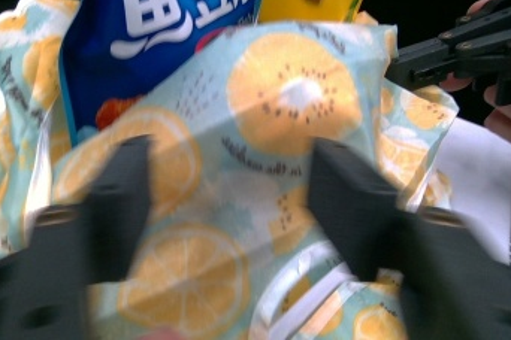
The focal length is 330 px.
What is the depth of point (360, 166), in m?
0.084
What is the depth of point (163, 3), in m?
0.127
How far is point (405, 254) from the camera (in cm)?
6.7
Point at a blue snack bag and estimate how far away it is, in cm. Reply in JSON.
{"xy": [144, 23], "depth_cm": 12.7}
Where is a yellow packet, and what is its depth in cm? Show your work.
Pixel: (313, 0)
Edge pixels: (262, 2), (360, 2)
Apparent span = 360 - 262 = 98 px
Physical span ≈ 4.7 cm
Distance from the camera = focal length * physical span / apparent span = 330 * 4.7 / 98 = 15.8 cm
